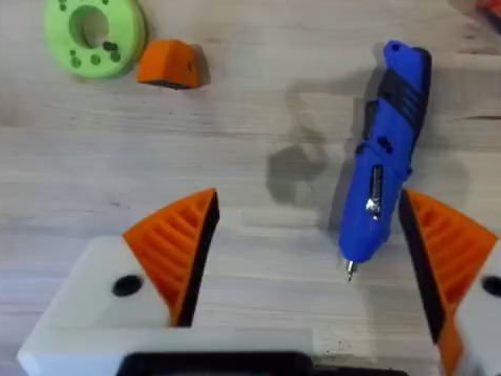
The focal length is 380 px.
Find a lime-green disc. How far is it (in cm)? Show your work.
Location: (101, 62)
Endpoints: (46, 39), (144, 39)
Apparent size = 144 − 46 = 98 px
Physical size ≈ 8.8 cm
Distance = focal length × physical size ÷ apparent size = 380 × 8.8 ÷ 98 = 34.1 cm
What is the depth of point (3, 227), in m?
0.405
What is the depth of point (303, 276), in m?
0.404
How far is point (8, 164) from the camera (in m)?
0.392
